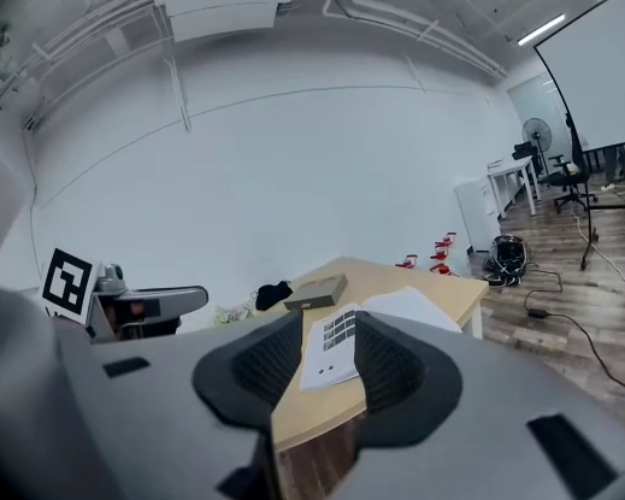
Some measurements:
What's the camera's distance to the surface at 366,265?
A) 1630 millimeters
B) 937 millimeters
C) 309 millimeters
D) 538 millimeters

B

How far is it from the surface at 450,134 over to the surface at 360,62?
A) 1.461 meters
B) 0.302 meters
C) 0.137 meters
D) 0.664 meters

A

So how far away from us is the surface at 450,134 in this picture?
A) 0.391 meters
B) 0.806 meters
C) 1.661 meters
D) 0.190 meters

C

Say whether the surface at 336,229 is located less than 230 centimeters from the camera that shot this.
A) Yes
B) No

A

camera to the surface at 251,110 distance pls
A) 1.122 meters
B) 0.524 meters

A

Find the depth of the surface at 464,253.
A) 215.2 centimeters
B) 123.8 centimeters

B

